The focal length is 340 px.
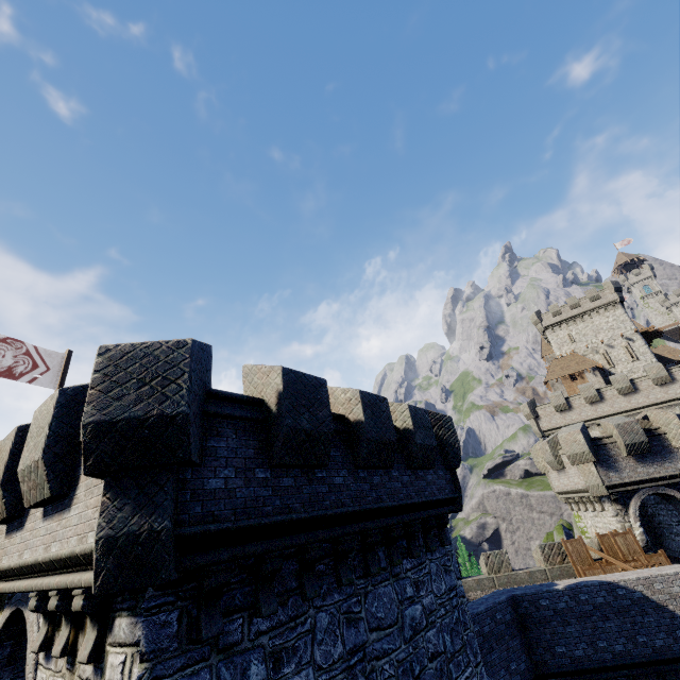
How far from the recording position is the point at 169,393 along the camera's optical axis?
4.79 meters

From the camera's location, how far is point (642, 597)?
540 inches

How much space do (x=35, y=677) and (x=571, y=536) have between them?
151 ft

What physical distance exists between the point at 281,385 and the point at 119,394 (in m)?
2.59

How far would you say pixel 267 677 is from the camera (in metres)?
5.09

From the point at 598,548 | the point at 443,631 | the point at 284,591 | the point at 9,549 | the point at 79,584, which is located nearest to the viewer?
the point at 79,584

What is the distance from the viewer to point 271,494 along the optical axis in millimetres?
5852

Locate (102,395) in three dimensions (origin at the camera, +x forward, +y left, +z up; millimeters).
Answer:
(4684, 3271, -768)

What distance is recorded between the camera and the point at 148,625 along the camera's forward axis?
4.33m

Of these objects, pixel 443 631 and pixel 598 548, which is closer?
pixel 443 631

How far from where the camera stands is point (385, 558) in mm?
8195

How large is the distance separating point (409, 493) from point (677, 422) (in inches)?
792

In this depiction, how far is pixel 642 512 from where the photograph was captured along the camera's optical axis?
21.9 meters

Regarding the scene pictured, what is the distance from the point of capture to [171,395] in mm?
4777

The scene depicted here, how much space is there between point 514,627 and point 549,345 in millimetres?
60202

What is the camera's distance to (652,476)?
62.0 feet

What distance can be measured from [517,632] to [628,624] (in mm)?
4313

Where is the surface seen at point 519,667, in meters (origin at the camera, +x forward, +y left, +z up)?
(12.88, -6.78, -12.41)

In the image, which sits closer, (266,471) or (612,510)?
(266,471)

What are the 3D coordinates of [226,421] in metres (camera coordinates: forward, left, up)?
(5.75, 1.91, -1.37)

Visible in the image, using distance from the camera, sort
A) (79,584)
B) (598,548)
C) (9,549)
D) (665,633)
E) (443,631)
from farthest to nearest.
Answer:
(598,548) → (665,633) → (443,631) → (9,549) → (79,584)

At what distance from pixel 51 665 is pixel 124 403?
14.9 feet

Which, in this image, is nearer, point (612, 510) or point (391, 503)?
point (391, 503)
